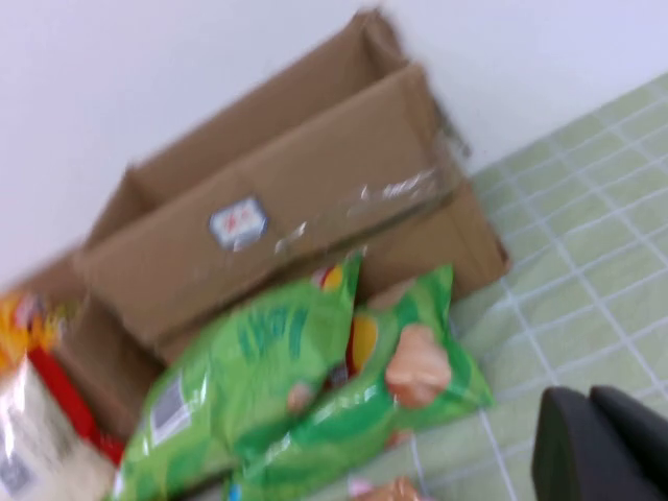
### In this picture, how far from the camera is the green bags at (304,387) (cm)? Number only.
36.6

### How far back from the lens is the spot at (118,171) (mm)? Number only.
620

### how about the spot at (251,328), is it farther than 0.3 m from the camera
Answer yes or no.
Yes

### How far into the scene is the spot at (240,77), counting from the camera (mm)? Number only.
582

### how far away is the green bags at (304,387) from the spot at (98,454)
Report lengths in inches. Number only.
8.2

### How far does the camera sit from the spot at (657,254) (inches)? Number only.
16.9

